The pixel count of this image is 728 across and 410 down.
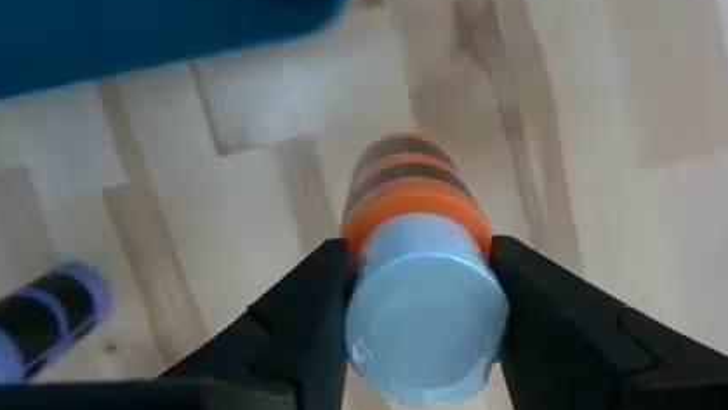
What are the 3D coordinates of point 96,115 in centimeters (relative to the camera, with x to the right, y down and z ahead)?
(-11.9, -4.0, 25.1)

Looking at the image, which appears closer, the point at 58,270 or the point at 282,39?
the point at 282,39

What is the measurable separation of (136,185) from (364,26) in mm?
124

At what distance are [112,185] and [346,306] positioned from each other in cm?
20.2

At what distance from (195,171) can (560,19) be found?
17.0cm

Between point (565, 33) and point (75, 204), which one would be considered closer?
point (565, 33)

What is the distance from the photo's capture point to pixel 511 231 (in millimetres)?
249

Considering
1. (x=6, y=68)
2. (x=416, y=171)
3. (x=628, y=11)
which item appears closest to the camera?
(x=416, y=171)

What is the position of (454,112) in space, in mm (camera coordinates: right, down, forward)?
(39, -40, 239)

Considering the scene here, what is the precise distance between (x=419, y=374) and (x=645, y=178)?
0.19 m

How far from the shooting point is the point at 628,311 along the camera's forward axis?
2.93 inches

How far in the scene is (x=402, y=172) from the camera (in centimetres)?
12.6

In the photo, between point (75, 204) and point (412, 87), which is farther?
point (75, 204)

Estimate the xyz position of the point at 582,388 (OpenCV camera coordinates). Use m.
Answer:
(0.027, 0.022, 0.069)

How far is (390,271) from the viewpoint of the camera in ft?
0.29

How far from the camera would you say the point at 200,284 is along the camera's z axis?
0.867ft

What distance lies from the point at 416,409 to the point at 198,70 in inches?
7.22

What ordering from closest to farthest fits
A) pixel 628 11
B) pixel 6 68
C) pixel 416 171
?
pixel 416 171, pixel 628 11, pixel 6 68

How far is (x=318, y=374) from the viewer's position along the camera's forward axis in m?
0.07

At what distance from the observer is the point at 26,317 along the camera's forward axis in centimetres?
21.9

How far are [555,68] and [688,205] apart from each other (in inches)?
3.31

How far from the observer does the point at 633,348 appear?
0.213 ft

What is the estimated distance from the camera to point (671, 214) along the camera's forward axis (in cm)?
24.2
